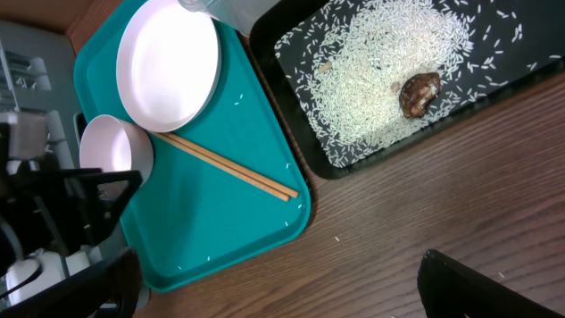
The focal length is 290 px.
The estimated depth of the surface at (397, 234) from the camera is 290 mm.
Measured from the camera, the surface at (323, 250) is 324 mm away.
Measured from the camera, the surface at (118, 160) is 442 mm away.
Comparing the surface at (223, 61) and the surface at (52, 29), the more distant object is the surface at (52, 29).
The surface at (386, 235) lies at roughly 294 mm from the camera.
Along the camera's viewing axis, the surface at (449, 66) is 264 mm out.
